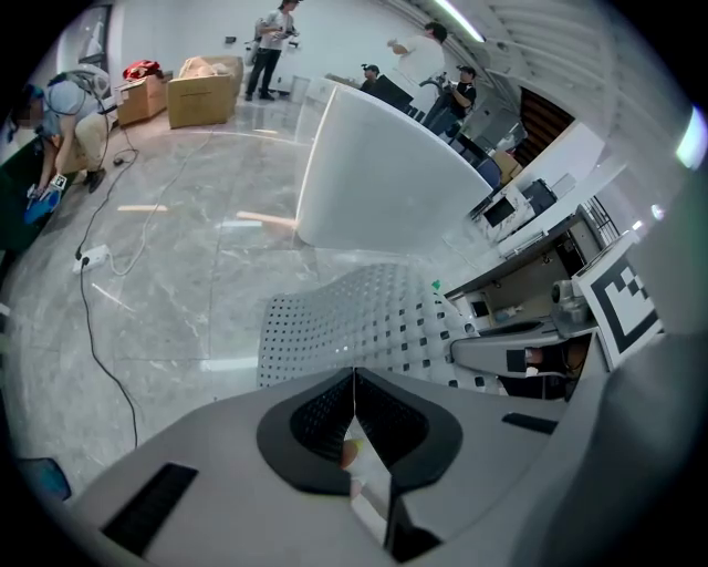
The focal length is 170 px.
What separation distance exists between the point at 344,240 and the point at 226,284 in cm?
50.8

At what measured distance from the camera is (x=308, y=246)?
28.29 inches

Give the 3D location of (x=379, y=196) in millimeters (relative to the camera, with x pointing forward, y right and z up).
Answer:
(542, 96, 316)

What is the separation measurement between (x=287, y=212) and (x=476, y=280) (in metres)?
0.866

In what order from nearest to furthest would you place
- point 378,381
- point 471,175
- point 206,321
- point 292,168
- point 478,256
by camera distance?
point 378,381 < point 206,321 < point 471,175 < point 292,168 < point 478,256

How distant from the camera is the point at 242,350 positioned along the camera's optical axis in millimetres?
449

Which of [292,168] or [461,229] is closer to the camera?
[292,168]

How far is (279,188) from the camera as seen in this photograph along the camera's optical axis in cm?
80.7

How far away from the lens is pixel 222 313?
465mm

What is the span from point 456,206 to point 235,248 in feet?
3.155

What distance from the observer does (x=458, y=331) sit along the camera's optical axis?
0.552 feet

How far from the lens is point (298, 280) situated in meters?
0.629

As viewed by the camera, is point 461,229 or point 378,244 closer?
point 378,244

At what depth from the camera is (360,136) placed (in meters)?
0.344

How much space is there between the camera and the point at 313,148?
457mm

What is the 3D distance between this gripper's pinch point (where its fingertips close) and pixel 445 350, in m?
0.111

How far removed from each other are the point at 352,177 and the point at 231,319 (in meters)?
0.587

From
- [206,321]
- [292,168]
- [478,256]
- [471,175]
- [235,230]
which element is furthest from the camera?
[478,256]

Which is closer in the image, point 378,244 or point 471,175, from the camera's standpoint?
point 471,175

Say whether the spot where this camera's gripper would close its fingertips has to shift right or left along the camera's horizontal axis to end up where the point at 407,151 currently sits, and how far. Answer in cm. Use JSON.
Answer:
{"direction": "right", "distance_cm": 15.1}

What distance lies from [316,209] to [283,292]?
32.7cm

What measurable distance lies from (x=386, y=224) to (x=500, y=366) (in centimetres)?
67.8

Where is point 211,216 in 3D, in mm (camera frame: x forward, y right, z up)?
(578, -620, 309)

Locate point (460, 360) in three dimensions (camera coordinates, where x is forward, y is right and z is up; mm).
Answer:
(134, 101, -69)

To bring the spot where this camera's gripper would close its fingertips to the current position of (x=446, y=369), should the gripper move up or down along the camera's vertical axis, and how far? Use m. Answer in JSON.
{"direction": "down", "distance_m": 0.035}

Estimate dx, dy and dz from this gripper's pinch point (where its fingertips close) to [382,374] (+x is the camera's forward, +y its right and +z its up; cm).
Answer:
(-1.6, 1.0, 0.0)

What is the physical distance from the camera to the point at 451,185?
1.745ft
